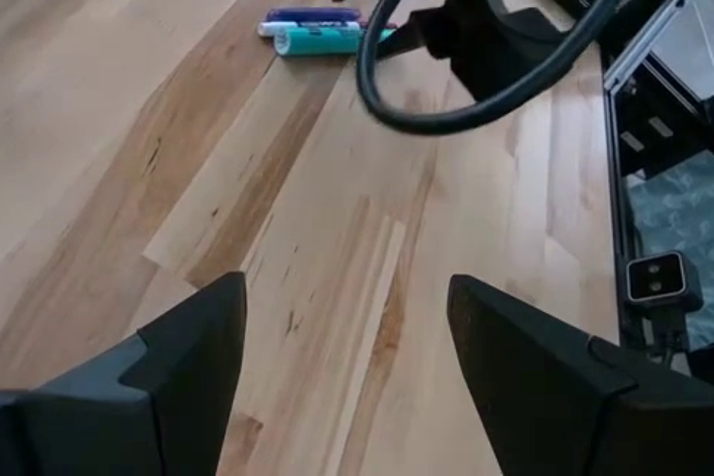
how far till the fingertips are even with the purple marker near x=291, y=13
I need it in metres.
0.268

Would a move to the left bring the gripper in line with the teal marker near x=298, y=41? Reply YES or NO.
YES

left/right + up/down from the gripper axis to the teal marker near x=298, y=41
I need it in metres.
0.020 left, then 0.057 up

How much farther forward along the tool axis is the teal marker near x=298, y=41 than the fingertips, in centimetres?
24.5

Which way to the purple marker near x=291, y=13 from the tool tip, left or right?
left

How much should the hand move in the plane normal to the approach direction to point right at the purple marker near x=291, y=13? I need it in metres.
0.026 left, then 0.076 up

